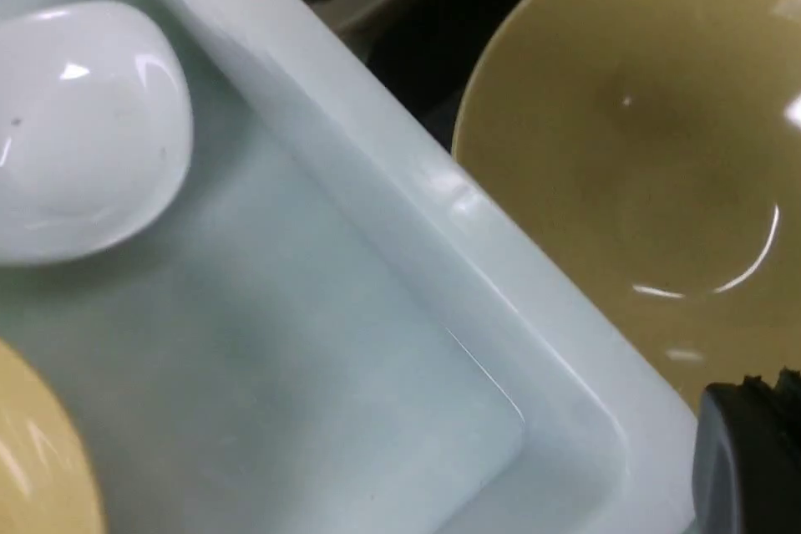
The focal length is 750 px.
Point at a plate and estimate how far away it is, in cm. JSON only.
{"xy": [53, 133], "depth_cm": 37.7}
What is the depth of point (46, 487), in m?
0.287
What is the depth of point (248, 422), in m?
0.356
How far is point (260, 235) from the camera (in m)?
0.378
